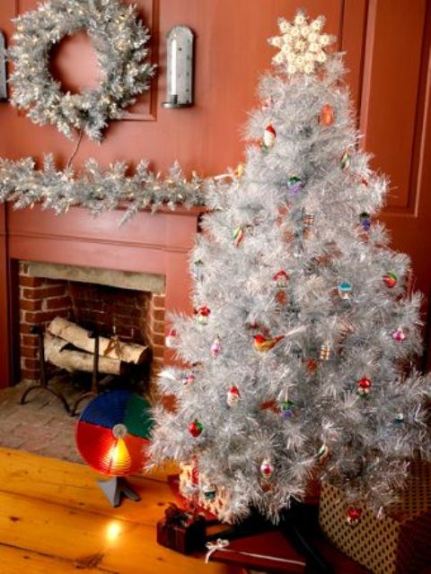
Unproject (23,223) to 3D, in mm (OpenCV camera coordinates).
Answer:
(-983, -325, 3039)

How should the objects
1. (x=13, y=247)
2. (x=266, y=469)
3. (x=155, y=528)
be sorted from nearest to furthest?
(x=266, y=469) → (x=155, y=528) → (x=13, y=247)

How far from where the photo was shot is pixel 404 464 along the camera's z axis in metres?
1.92

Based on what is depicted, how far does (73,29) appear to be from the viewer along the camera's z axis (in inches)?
104

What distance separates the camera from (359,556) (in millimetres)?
1944

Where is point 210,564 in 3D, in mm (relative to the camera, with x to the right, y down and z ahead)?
(-16, 919, 1959)

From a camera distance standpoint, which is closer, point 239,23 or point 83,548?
point 83,548

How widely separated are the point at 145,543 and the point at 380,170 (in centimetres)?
179

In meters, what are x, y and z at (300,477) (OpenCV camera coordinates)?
(0.26, 0.58, 1.81)

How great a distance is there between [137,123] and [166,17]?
0.47m

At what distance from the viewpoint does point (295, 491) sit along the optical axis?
1799 millimetres

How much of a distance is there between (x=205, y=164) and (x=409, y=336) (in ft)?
4.05

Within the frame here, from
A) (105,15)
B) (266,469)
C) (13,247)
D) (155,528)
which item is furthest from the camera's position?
(13,247)

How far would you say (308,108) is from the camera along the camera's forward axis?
1.81 meters

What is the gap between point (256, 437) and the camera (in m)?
1.86

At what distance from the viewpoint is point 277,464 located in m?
1.87

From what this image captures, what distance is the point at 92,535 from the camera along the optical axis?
2068mm

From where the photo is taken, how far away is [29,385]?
3.29 m

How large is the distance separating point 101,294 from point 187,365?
2.67 ft

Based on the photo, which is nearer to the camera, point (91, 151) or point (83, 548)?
point (83, 548)

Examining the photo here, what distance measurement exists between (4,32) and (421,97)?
1.96m

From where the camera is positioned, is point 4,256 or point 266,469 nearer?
point 266,469

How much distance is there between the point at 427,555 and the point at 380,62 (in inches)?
75.0
